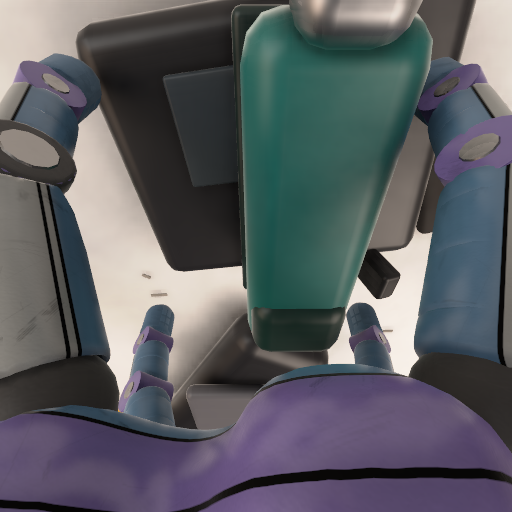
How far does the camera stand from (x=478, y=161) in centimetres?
7.0

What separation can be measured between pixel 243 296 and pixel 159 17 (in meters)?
0.24

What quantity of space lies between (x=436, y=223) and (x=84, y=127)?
0.22 m

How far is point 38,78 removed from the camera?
9.1 cm

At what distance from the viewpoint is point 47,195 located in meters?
0.07

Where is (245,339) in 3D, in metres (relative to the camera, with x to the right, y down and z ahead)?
(-0.010, 0.083, 0.278)

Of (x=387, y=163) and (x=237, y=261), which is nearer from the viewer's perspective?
(x=387, y=163)

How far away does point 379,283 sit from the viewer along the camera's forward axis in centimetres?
15.9

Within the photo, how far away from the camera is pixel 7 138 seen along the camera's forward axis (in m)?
0.07

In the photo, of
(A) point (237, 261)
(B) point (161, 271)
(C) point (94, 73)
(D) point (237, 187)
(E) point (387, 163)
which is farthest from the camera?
(B) point (161, 271)

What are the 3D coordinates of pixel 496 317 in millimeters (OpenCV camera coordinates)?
(43, 11, 50)

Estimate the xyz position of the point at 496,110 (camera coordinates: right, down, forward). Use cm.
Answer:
(6.6, -4.0, 7.7)

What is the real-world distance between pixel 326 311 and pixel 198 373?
10.53 inches

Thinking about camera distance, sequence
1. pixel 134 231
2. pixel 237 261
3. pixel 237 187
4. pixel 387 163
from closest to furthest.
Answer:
pixel 387 163
pixel 237 187
pixel 237 261
pixel 134 231

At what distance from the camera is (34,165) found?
6.9 centimetres

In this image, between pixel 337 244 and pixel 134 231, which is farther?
pixel 134 231

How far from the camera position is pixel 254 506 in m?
0.03

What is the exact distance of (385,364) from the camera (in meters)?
0.17

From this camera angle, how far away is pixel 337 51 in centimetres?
6.5

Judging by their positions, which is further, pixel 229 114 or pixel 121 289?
pixel 121 289

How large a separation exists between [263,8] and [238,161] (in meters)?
0.06

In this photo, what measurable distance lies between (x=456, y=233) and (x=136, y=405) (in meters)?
0.15

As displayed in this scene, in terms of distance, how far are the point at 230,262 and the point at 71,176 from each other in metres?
0.13
